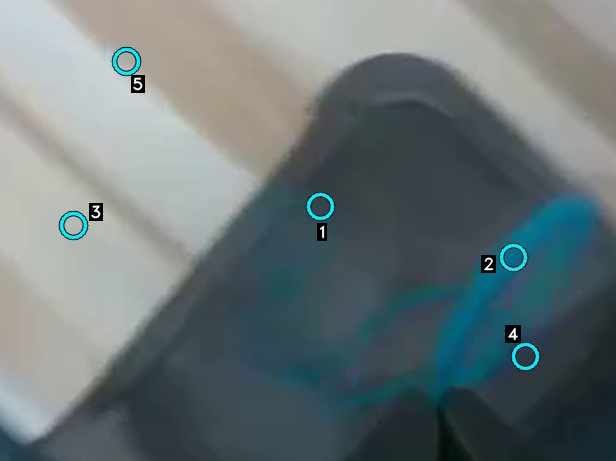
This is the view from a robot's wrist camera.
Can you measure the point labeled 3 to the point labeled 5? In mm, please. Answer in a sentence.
The distance is about 64 millimetres.

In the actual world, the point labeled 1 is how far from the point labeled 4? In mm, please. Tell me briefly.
Straight line: 93 millimetres.

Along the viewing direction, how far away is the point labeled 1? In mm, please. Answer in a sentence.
Its depth is about 283 millimetres.

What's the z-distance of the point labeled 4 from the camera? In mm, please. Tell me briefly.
Approximately 281 millimetres.

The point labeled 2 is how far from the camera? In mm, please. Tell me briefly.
275 millimetres, roughly.

